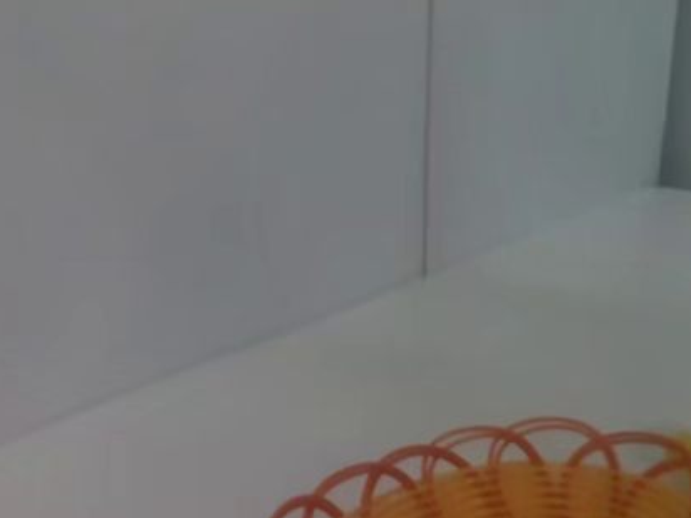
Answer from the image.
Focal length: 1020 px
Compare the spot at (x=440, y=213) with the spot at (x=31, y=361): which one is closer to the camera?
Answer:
The nearer to the camera, of the spot at (x=440, y=213) and the spot at (x=31, y=361), is the spot at (x=31, y=361).
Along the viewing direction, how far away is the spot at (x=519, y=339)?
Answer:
The spot at (x=519, y=339) has a depth from the camera of 23.1 inches.
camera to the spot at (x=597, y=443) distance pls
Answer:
The picture puts the spot at (x=597, y=443) at a depth of 14.6 inches.
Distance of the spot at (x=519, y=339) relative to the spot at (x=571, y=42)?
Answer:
Going straight from the spot at (x=571, y=42) to the spot at (x=519, y=339) covers 11.4 inches.
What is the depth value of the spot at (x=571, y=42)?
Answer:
The estimated depth of the spot at (x=571, y=42) from the camera is 30.6 inches.
